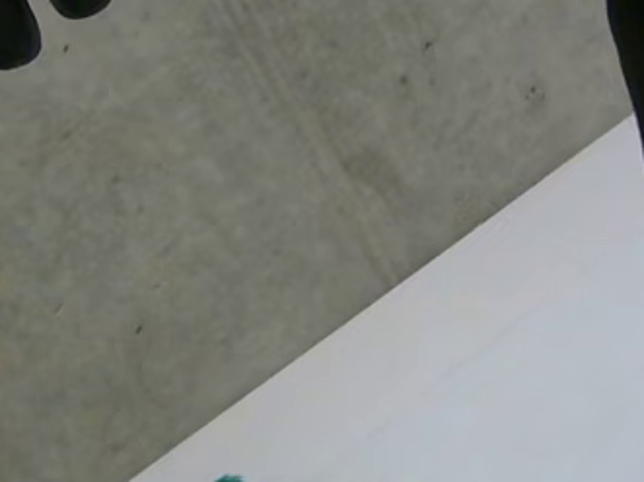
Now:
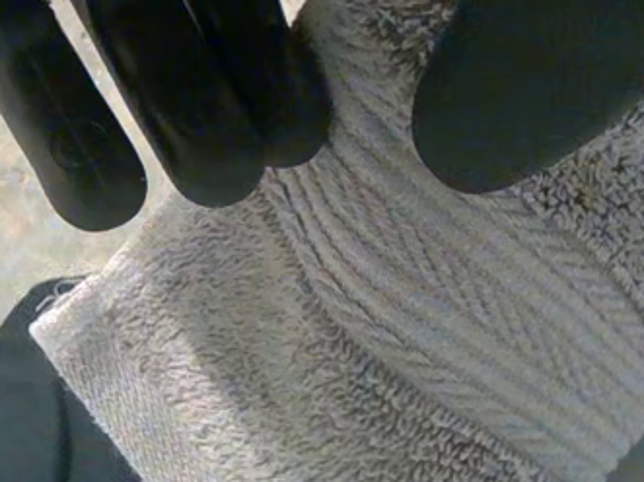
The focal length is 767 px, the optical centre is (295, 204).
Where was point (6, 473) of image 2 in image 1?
out of view
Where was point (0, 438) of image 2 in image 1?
out of view
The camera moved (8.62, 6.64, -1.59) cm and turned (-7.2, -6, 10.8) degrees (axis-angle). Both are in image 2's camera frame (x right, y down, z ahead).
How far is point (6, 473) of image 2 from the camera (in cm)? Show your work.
Match in image 1: out of view, so can't triangulate
Depth ≈ 24.4 cm
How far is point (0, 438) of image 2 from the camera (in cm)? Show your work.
Match in image 1: out of view, so can't triangulate
Depth ≈ 25.2 cm
